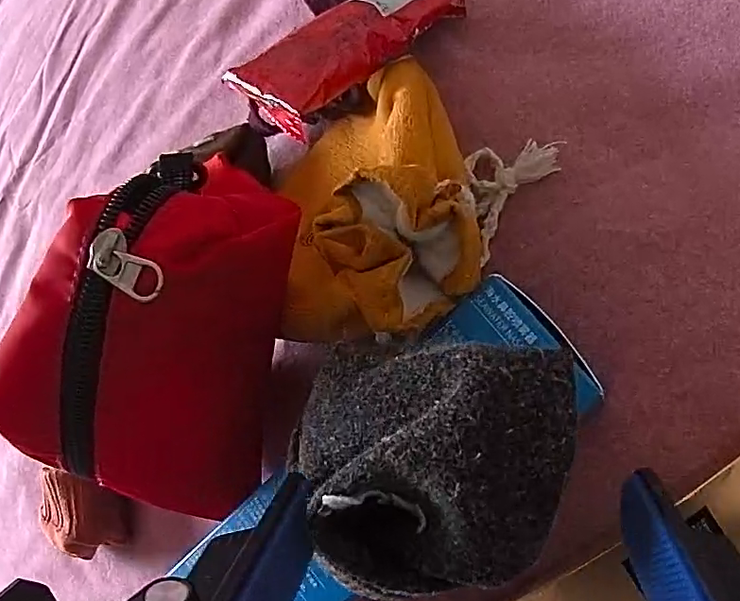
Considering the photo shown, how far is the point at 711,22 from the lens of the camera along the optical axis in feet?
0.618

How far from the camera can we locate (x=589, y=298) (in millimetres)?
188

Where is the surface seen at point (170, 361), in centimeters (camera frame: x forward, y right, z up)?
(15.7, -5.7, -1.6)

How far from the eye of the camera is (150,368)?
0.503 ft

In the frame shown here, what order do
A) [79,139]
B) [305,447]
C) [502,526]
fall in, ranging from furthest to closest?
[79,139], [305,447], [502,526]

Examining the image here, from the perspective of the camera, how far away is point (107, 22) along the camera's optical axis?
39.6 cm

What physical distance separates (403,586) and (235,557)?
0.114ft

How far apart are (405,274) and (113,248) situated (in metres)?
0.074

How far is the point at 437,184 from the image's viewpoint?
0.472 feet

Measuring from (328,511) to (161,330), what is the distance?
0.073 metres

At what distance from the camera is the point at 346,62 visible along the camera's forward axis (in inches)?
7.89

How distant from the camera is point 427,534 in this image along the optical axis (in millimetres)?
97

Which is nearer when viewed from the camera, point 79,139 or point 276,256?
point 276,256

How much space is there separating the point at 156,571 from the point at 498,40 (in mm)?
291

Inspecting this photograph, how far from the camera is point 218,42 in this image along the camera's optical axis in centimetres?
31.6

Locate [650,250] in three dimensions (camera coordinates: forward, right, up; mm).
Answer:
(182, 95, 18)

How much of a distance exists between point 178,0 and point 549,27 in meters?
0.270

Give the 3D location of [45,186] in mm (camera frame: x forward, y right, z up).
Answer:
(378, -243, 85)

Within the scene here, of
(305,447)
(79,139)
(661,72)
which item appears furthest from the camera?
(79,139)

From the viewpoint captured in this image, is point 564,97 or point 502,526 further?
point 564,97

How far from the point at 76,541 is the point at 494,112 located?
0.883 ft

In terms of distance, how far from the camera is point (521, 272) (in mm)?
201

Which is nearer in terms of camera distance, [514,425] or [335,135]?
[514,425]
